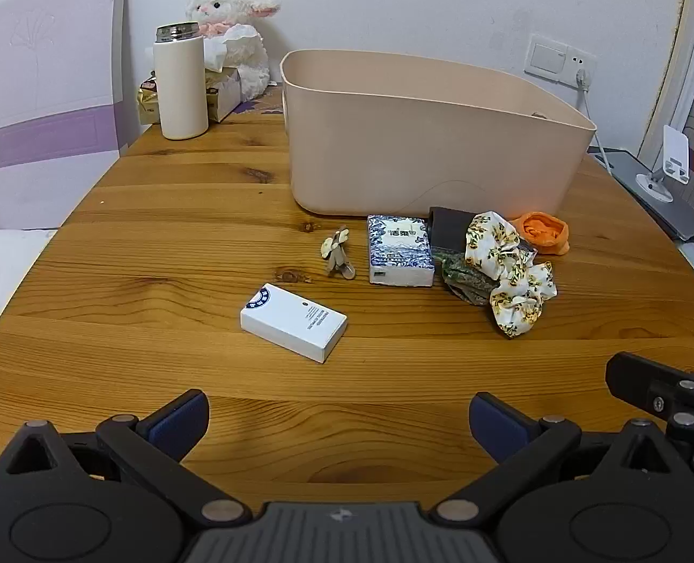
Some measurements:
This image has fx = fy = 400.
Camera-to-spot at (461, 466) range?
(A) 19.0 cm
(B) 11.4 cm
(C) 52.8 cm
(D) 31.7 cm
(A)
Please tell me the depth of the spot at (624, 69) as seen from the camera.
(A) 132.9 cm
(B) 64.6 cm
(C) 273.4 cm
(B)
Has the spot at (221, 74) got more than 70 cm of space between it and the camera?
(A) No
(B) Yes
(A)
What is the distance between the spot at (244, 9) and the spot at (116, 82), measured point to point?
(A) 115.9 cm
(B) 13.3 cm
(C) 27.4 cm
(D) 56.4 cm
(C)
